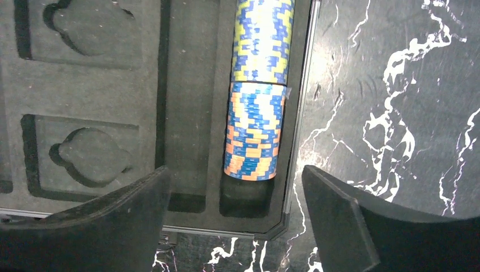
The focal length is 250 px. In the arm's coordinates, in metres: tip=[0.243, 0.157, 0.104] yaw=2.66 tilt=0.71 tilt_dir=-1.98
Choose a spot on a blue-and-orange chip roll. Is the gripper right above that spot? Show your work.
Blue-and-orange chip roll: pixel (255, 133)
Going straight down, the gripper lands at: (239, 160)
Offset right in the picture: about 0.010 m
Offset up in the picture: about 0.019 m
Picture right, in the arm's axes = (cos(yaw), sin(yaw)) = (cos(2.66), sin(2.66)) = (-0.886, 0.463)
Picture up, in the arm's axes = (-sin(yaw), cos(yaw)) = (-0.463, -0.886)
Move = offset right * picture right + offset up * picture up = 0.010 * (-0.886, 0.463) + 0.019 * (-0.463, -0.886) = (-0.018, -0.012) m
Target = tip + move = (0.243, 0.157) + (-0.018, -0.012) = (0.225, 0.145) m
Distance to move = sqrt((-0.018)^2 + (-0.012)^2) = 0.022 m
Lined up (within 0.02 m)? 0.022 >= 0.02, so no
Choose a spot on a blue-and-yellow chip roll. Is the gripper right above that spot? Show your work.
Blue-and-yellow chip roll: pixel (263, 39)
Going straight down, the gripper lands at: (239, 160)
Offset right in the picture: about 0.016 m
Offset up in the picture: about 0.079 m
Picture right, in the arm's axes = (cos(yaw), sin(yaw)) = (cos(2.66), sin(2.66)) = (-0.886, 0.463)
Picture up, in the arm's axes = (-sin(yaw), cos(yaw)) = (-0.463, -0.886)
Move = offset right * picture right + offset up * picture up = 0.016 * (-0.886, 0.463) + 0.079 * (-0.463, -0.886) = (-0.051, -0.063) m
Target = tip + move = (0.243, 0.157) + (-0.051, -0.063) = (0.192, 0.094) m
Distance to move = sqrt((-0.051)^2 + (-0.063)^2) = 0.081 m
Lined up (within 0.02 m)? 0.081 >= 0.02, so no
